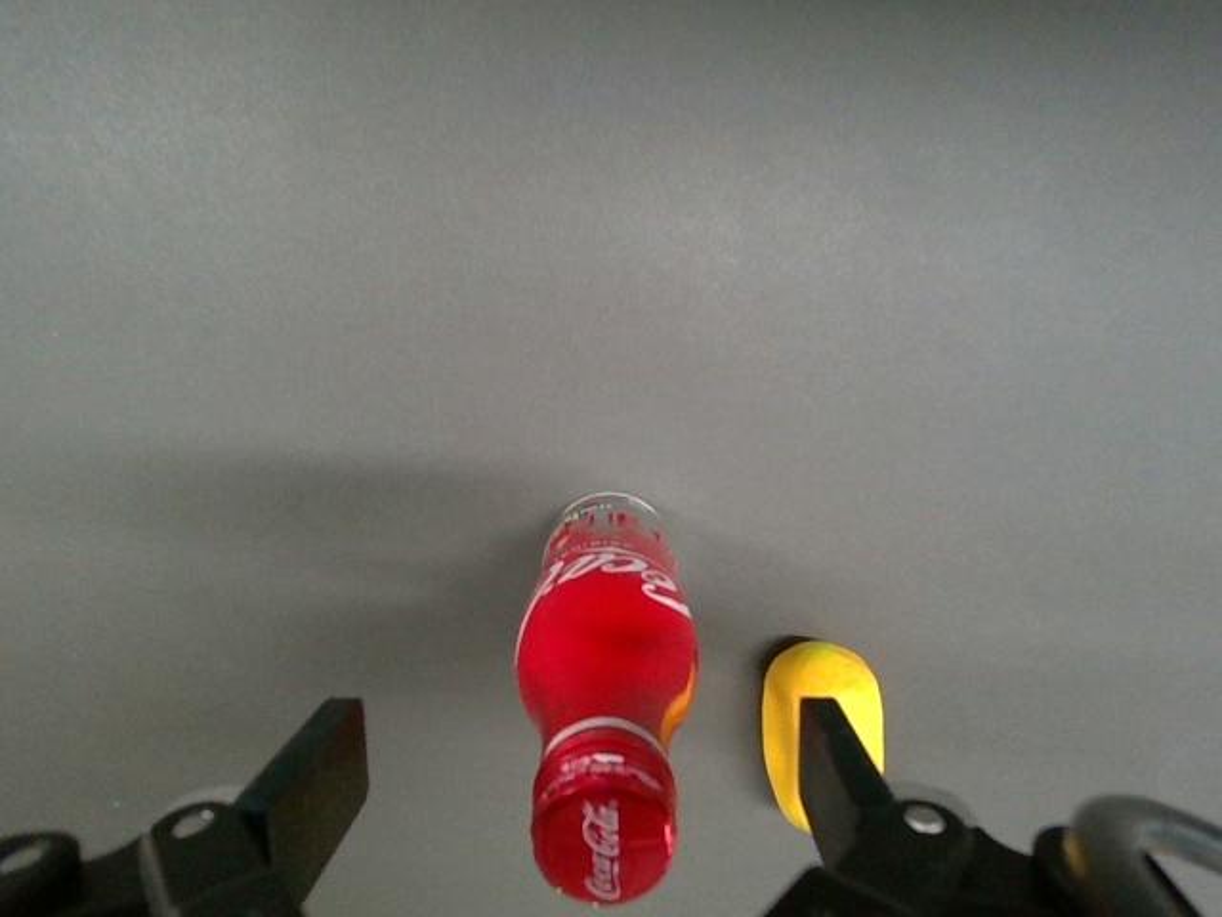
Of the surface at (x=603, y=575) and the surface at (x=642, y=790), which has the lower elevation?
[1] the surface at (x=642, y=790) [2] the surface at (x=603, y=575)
[2]
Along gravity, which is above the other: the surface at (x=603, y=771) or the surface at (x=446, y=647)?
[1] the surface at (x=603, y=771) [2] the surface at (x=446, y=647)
[1]
